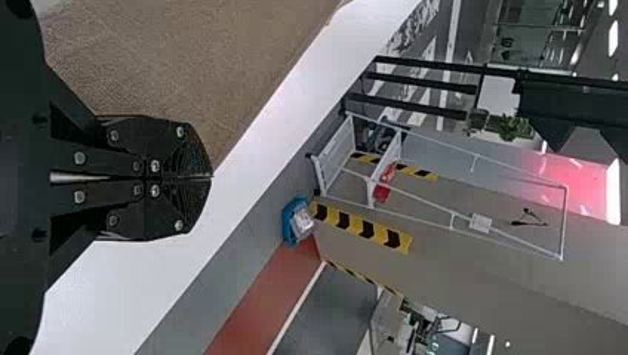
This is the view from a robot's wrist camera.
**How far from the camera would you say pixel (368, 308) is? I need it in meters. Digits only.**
5.60

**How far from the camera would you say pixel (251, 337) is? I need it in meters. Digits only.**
2.28

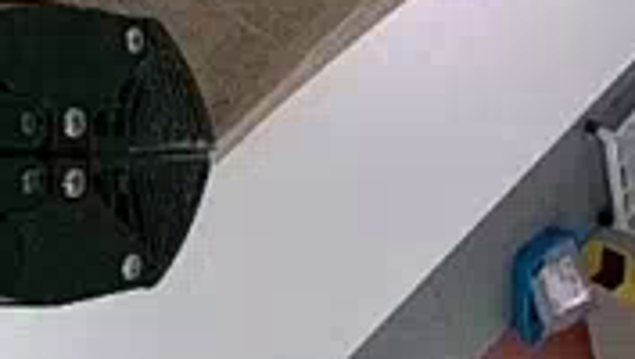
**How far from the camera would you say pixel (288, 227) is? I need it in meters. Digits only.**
0.41

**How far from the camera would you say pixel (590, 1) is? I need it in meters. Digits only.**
0.51

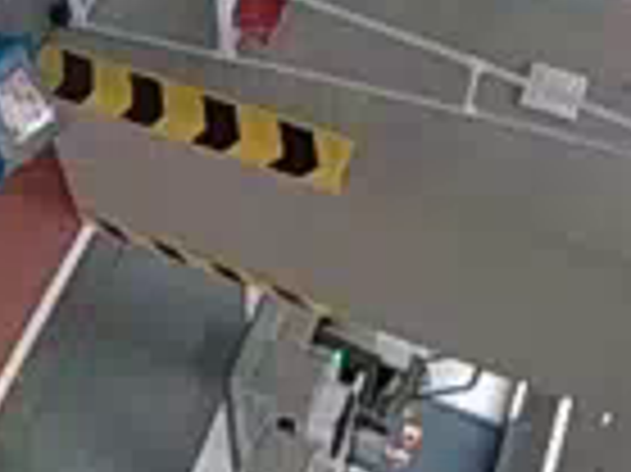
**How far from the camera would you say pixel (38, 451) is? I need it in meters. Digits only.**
3.44

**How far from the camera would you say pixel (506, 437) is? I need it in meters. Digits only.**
12.61

